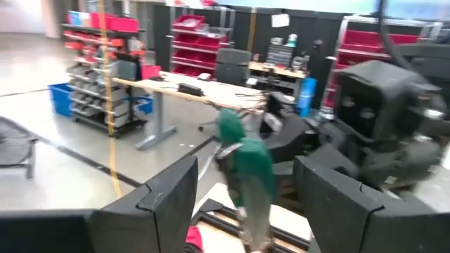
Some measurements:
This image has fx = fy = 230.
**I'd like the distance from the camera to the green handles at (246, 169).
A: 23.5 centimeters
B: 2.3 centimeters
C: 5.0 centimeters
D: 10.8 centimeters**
D

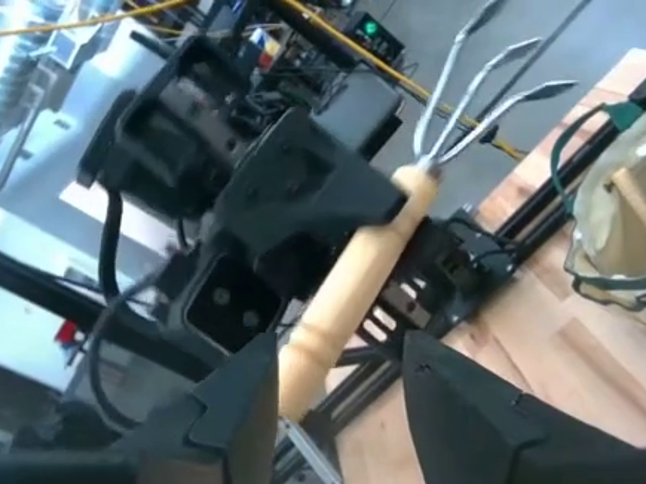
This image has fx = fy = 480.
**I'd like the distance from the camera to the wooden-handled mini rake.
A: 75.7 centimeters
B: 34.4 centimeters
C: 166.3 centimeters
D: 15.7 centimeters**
D

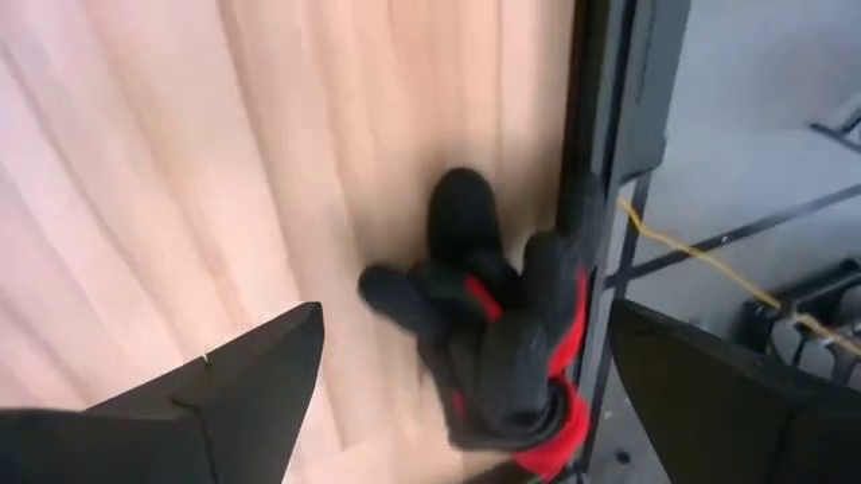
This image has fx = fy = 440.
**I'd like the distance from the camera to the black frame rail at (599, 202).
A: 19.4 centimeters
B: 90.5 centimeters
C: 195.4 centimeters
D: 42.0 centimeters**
A

